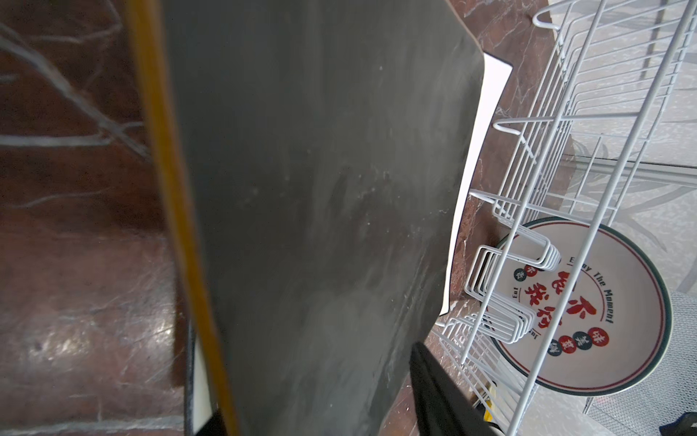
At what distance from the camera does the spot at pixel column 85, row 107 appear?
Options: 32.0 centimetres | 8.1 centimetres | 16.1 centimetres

8.1 centimetres

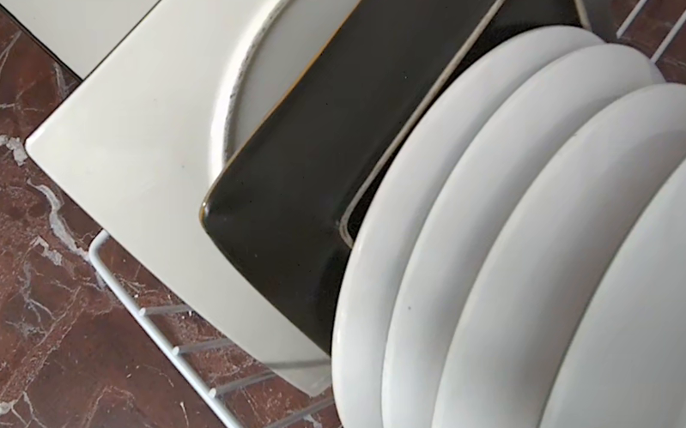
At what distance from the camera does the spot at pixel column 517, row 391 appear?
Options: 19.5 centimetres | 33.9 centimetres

19.5 centimetres

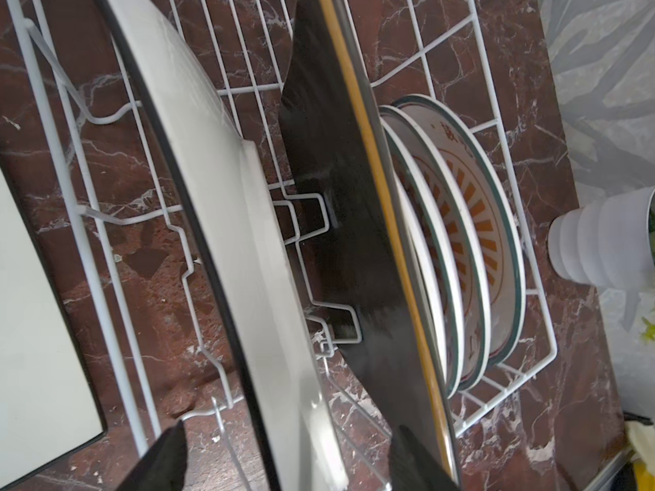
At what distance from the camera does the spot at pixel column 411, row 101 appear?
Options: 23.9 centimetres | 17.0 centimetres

23.9 centimetres

